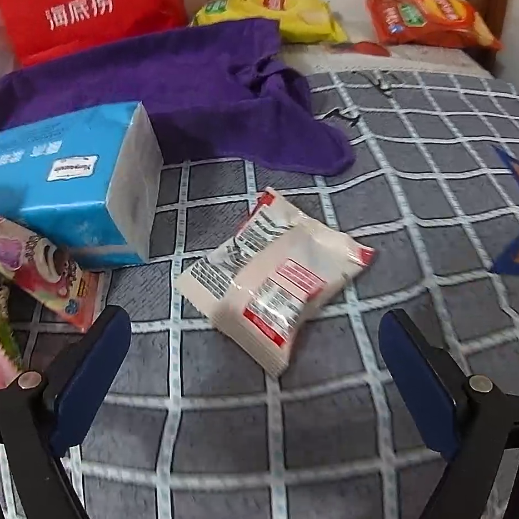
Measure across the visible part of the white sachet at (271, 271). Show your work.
Actual size ≈ 7.3 cm
Opposite edges: (223, 333), (315, 218)
Size in the image = √((315 − 223)² + (333 − 218)²) = 147 px
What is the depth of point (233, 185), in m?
0.212
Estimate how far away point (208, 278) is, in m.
0.161
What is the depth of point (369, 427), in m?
0.110
